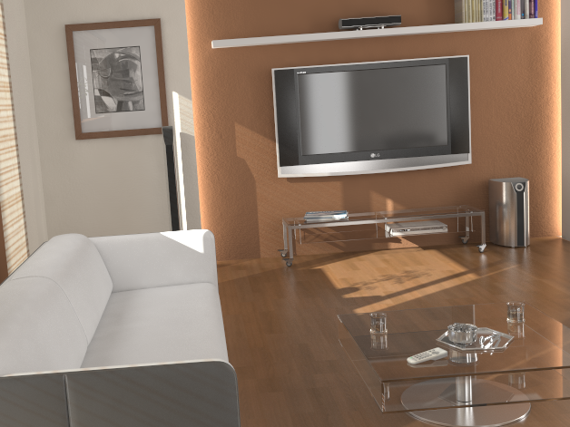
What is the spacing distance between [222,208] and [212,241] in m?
2.37

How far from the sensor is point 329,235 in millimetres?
6640

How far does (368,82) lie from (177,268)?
2.92 m

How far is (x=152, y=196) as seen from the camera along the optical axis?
6.34m

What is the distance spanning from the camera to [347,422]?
3.35 m

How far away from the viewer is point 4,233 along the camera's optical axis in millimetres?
4838

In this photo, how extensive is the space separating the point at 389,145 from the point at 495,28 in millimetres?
1254

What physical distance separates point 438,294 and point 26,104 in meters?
3.25

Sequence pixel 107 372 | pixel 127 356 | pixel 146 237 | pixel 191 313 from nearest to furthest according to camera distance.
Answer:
1. pixel 107 372
2. pixel 127 356
3. pixel 191 313
4. pixel 146 237

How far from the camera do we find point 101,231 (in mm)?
6335

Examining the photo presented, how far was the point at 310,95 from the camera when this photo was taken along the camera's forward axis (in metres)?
6.53

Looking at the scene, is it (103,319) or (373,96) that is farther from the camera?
(373,96)

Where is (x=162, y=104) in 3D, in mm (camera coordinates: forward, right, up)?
(6225, -959, 850)

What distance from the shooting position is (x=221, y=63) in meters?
6.50

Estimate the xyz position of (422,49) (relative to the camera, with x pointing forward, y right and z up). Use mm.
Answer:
(6673, 1111, 1336)

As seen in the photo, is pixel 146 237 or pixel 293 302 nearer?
pixel 146 237

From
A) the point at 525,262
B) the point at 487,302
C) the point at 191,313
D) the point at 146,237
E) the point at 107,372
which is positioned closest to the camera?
the point at 107,372

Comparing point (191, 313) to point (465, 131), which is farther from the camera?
point (465, 131)

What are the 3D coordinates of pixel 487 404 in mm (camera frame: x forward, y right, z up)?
(3029, 742, -704)

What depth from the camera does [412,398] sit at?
3.10 m

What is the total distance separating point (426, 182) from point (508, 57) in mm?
1210

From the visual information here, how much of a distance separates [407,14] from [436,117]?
861mm

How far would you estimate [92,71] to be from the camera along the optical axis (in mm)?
6143
